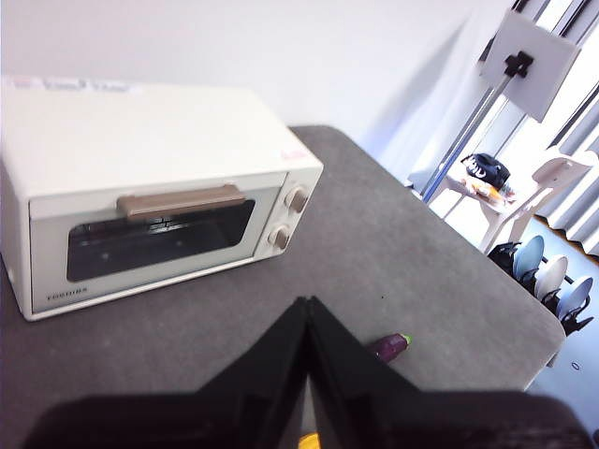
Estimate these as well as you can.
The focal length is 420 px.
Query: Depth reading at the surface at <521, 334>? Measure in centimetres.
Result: 79.8 cm
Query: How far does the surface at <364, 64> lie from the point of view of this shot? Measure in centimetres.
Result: 113.3 cm
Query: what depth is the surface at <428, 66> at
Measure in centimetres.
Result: 134.8 cm
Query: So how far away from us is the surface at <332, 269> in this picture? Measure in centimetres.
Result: 73.8 cm
